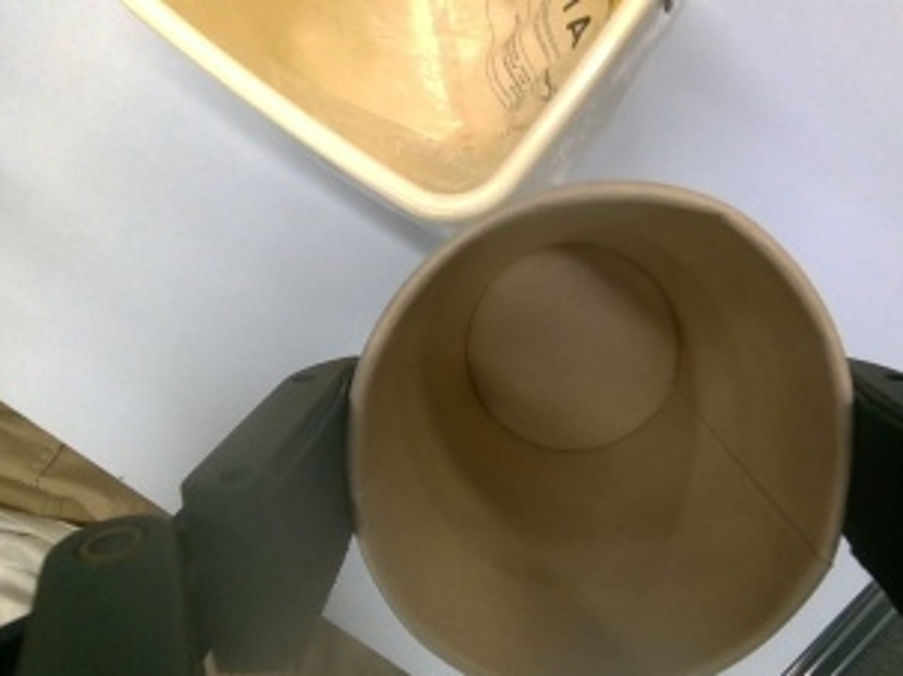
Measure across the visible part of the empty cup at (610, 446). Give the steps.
Actual size: about 6.7 cm
Edge pixels: (353, 446), (847, 446)
Size in the image = 847 - 353 = 494 px
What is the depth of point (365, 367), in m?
0.084
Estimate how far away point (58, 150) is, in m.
0.350
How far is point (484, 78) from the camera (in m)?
0.327
